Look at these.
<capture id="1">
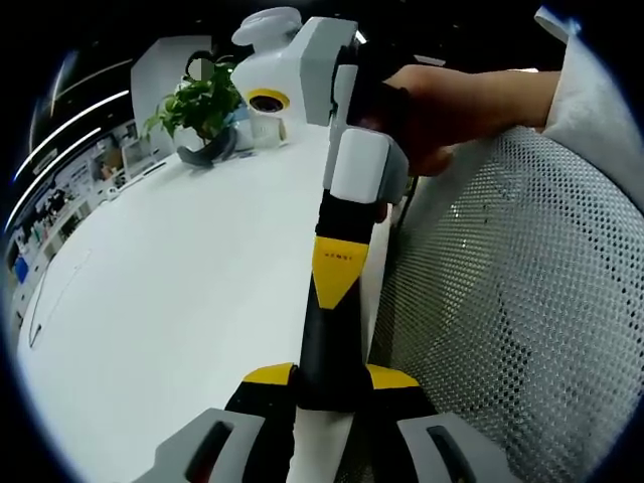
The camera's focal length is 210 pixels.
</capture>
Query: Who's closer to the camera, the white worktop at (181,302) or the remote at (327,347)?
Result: the remote
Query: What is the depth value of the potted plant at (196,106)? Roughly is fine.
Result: 38 centimetres
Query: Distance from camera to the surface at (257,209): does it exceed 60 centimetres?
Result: nope
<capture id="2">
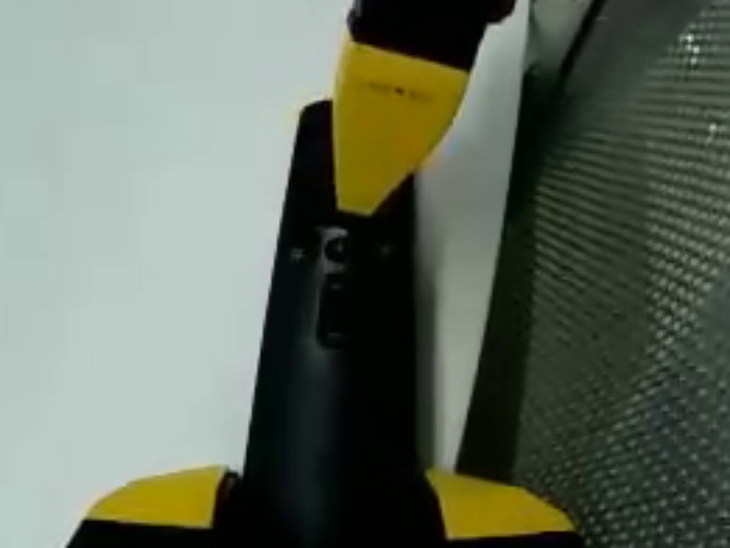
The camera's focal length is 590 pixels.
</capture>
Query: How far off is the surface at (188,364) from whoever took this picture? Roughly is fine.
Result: 15 centimetres
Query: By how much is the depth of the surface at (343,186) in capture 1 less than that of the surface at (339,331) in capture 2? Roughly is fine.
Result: 5 centimetres
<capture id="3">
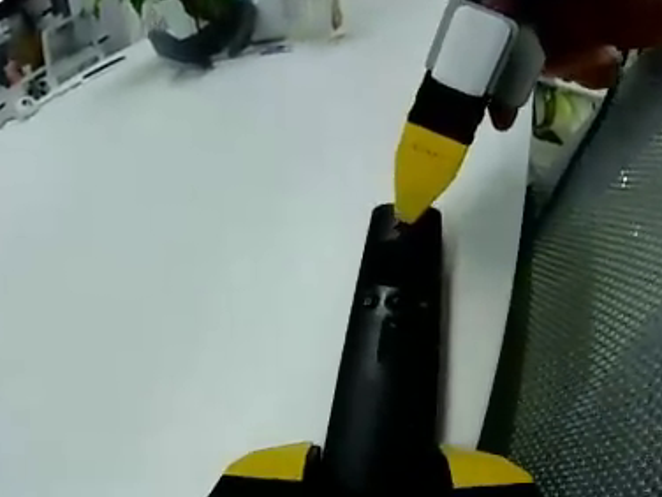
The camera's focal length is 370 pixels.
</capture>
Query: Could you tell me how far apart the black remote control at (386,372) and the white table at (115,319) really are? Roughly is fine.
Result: 15 centimetres
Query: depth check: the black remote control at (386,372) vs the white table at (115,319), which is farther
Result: the white table
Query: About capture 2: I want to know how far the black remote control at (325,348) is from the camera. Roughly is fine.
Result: 13 centimetres
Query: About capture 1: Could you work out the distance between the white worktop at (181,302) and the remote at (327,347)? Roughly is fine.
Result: 15 centimetres
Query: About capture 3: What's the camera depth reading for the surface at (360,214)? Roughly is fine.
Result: 22 centimetres
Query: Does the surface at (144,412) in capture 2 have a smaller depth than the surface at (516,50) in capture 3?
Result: nope
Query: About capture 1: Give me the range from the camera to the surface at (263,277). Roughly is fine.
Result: 18 centimetres
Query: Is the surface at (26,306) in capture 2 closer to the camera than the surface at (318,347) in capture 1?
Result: nope
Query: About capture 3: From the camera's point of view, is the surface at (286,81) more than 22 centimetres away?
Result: yep
